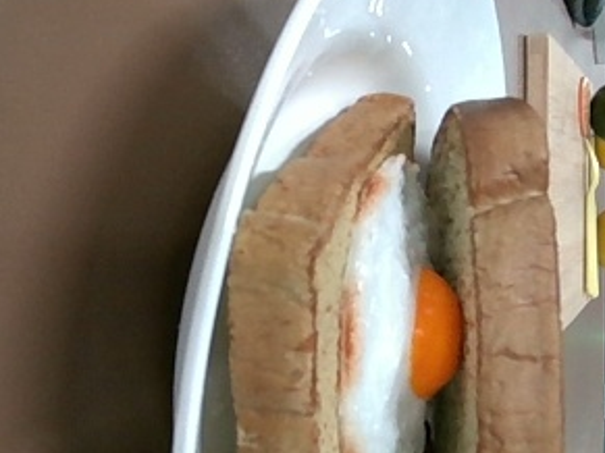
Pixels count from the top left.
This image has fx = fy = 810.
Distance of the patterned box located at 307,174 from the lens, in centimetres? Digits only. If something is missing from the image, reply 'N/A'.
N/A

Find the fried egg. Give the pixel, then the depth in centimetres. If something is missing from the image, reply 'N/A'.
435,335, 19.2 cm

